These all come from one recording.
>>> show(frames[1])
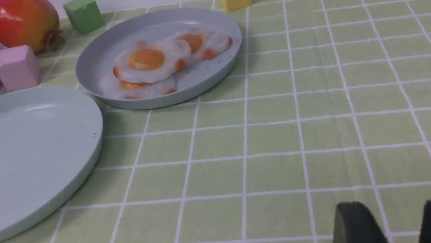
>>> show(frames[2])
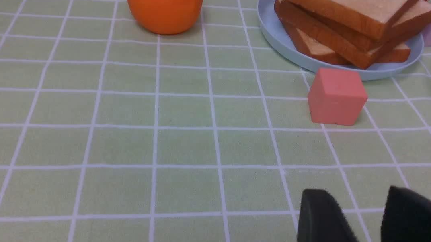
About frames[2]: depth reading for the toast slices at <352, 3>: 334 mm.
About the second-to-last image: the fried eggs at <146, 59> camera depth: 423 mm.
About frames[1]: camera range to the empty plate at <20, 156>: 370 mm.
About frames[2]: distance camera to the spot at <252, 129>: 301 mm.
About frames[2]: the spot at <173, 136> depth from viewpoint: 286 mm.
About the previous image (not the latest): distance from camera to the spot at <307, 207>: 274 mm.
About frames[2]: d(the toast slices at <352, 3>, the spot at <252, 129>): 152 mm.
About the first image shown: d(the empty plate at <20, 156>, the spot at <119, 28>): 208 mm.
